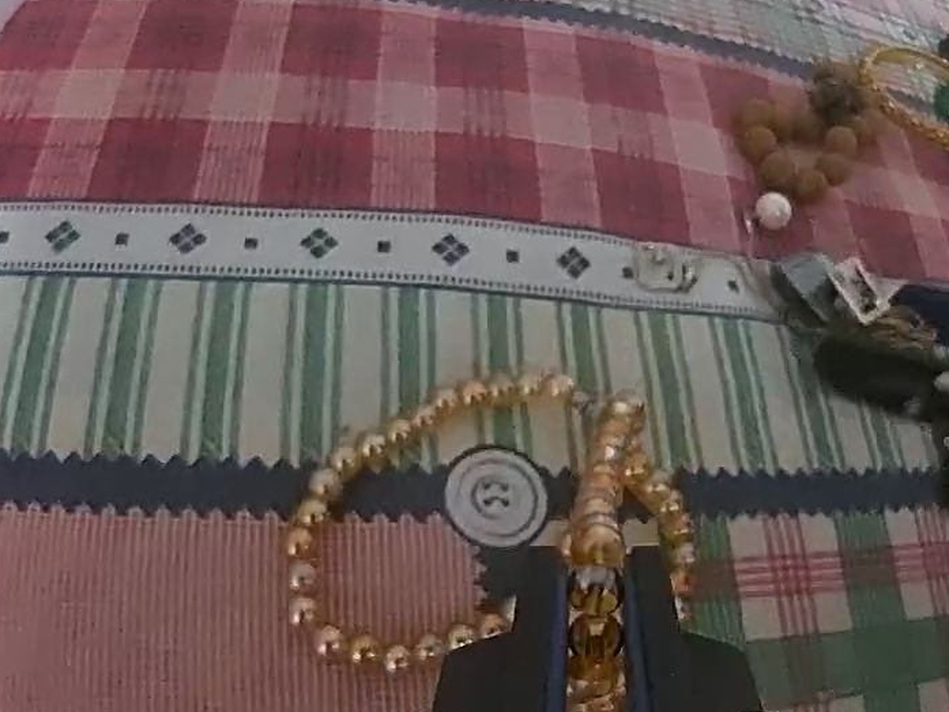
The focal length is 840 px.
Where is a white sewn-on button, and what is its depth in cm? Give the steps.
Position in the image: (496, 500)
Edges: (444, 498), (549, 498)
Apparent size = 549 - 444 = 105 px
Actual size ~ 2.3 cm
Distance = focal length * actual size / apparent size = 840 * 2.3 / 105 = 18.4 cm
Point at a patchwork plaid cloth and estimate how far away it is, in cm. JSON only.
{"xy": [350, 98], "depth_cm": 22.1}
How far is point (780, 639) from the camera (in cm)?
18.9
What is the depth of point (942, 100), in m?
0.326
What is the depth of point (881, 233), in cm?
26.9
